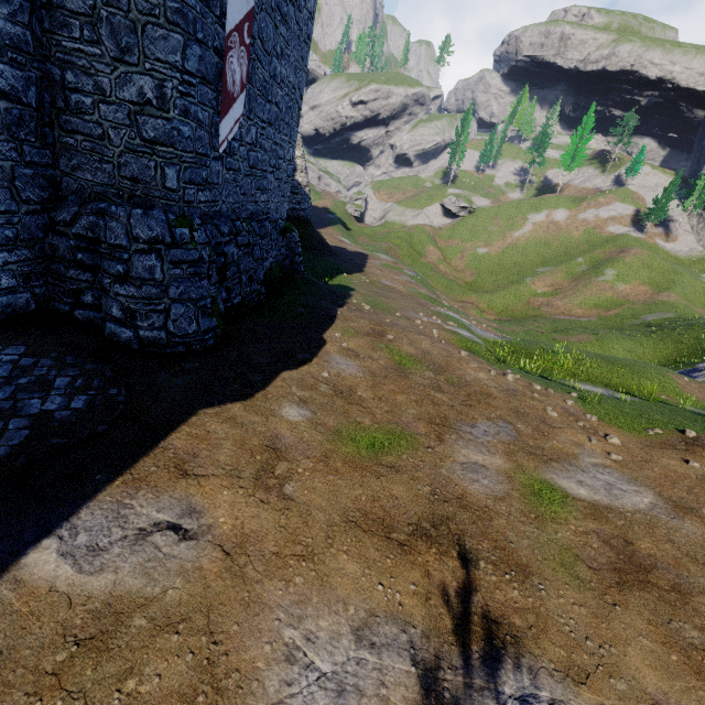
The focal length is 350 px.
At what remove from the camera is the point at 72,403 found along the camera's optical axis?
5.76 metres

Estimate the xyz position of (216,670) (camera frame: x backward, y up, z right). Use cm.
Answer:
(-314, -283, -121)

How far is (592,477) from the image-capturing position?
725 centimetres

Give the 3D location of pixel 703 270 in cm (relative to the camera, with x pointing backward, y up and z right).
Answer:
(-5738, 1336, 5711)

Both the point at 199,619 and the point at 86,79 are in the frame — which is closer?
the point at 199,619

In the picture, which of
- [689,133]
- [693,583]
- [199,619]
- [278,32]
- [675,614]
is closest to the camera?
[199,619]

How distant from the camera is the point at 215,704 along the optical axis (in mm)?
2943

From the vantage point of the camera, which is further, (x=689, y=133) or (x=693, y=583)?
(x=689, y=133)

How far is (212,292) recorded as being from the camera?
8.46m

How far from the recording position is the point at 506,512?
5.90 meters

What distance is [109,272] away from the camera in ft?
24.6

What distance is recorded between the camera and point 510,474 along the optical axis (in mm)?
6812

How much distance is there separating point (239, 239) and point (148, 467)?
7568mm

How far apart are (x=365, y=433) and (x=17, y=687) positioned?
517 cm

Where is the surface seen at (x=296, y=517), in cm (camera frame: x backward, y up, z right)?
(-480, -224, -76)

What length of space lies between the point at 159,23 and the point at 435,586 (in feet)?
34.2

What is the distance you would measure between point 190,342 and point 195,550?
5.05m

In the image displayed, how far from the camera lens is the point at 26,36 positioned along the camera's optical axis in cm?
653

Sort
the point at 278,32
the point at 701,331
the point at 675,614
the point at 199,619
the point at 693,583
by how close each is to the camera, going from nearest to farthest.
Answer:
the point at 199,619 → the point at 675,614 → the point at 693,583 → the point at 278,32 → the point at 701,331

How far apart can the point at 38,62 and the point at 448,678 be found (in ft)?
38.9

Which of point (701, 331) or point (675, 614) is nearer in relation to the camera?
point (675, 614)

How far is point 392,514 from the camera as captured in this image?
5.30m

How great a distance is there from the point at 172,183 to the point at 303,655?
866 centimetres
